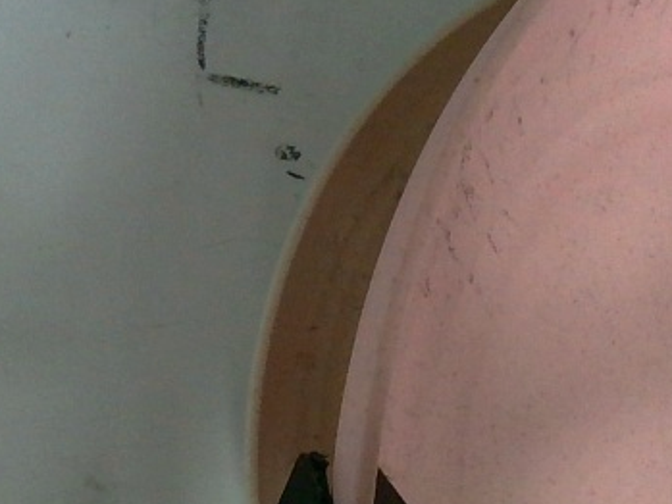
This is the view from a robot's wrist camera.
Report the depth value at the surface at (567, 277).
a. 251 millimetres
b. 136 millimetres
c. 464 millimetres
b. 136 millimetres
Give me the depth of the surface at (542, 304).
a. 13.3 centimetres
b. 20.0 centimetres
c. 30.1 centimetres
a. 13.3 centimetres
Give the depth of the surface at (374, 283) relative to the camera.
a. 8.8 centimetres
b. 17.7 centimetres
a. 8.8 centimetres
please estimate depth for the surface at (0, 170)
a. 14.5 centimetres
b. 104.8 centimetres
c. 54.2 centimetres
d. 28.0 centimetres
a. 14.5 centimetres
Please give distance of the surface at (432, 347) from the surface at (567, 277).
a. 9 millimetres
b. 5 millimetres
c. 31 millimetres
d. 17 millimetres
c. 31 millimetres
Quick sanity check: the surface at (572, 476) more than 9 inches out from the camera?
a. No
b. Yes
a. No
